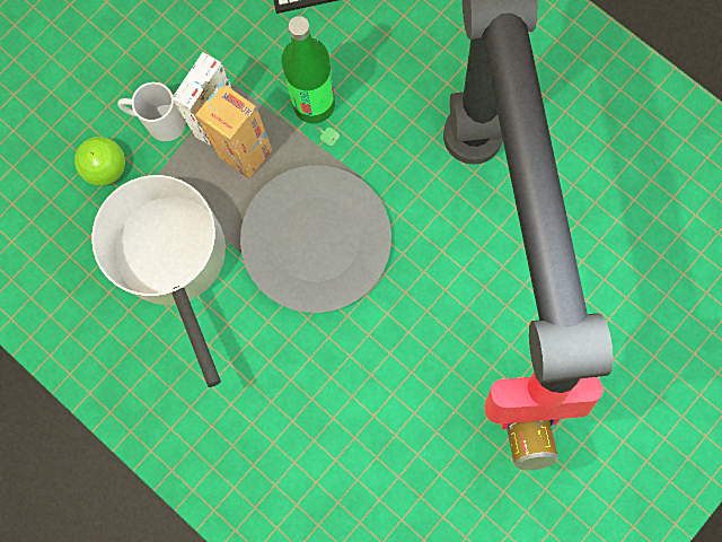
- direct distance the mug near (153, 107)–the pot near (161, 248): 0.26 m.
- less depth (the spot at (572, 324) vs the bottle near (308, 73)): The spot at (572, 324).
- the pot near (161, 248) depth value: 1.52 m.
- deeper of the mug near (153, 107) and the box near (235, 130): The mug.
